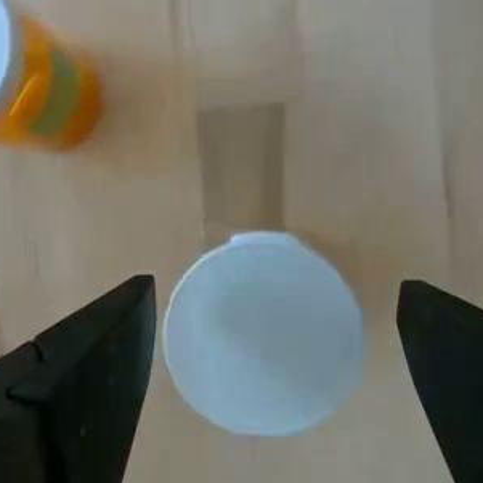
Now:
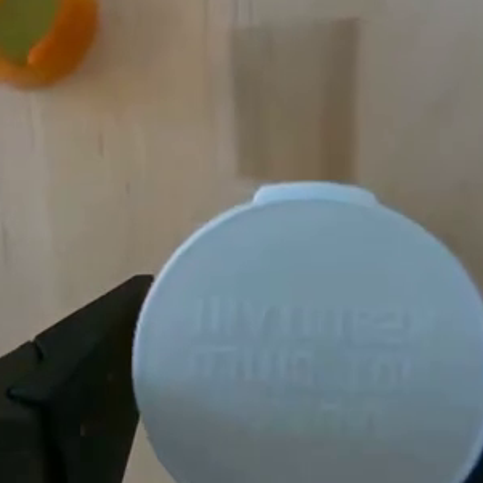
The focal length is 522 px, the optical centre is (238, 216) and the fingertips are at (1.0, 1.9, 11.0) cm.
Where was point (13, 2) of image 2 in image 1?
[54, 105]
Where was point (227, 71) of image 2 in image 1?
[195, 139]
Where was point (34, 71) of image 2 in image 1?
[60, 141]
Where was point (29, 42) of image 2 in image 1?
[59, 127]
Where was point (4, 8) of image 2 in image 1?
[48, 110]
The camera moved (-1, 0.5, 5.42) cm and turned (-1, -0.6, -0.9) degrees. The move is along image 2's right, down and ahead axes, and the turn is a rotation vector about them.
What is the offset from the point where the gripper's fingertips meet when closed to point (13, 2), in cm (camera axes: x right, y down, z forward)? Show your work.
Match in image 1: (54, 105)
Lens distortion: small
Without the rotation = (54, 105) rotated by (1, 0.6, 0.9) degrees = (61, 93)
Shift in y = 93 - 2 = 91 px
Pixels from centre = 93 - 216 = -123 px
Depth = (focal length · move down - pixels from centre · move ahead) / shift = (522 · 0.5 - (-123) · 5.42) / 91 = (261 - (-666.66)) / 91 = 927.66 / 91 = 10.2 cm
Right of the camera = (x - centre x) · depth / focal length = (13 - 238) · 10.2 / 522 = -4.4 cm
Down from the camera = (y - centre y) · depth / focal length = (2 - 216) · 10.2 / 522 = -4.2 cm
From the fingertips = (right, down, depth) - fingertips = (-4.4, -4.2, 10.2) - (1.0, 1.9, 11.0) = (-5.4, -6.1, -0.8) cm
If I closed now, would that point be between the fingertips? no
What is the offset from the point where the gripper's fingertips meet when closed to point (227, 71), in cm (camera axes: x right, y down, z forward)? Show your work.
Match in image 1: (195, 139)
Lens distortion: small
Without the rotation = (195, 139) rotated by (1, 0.6, 0.9) degrees = (202, 129)
Shift in y = 129 - 71 = 58 px
Pixels from centre = 129 - 216 = -87 px
Depth = (focal length · move down - pixels from centre · move ahead) / shift = (522 · 0.5 - (-87) · 5.42) / 58 = (261 - (-471.54)) / 58 = 732.54 / 58 = 12.6 cm
Right of the camera = (x - centre x) · depth / focal length = (227 - 238) · 12.6 / 522 = -0.3 cm
Down from the camera = (y - centre y) · depth / focal length = (71 - 216) · 12.6 / 522 = -3.5 cm
From the fingertips = (right, down, depth) - fingertips = (-0.3, -3.5, 12.6) - (1.0, 1.9, 11.0) = (-1.3, -5.4, 1.6) cm
If I closed now, would that point be between the fingertips? no
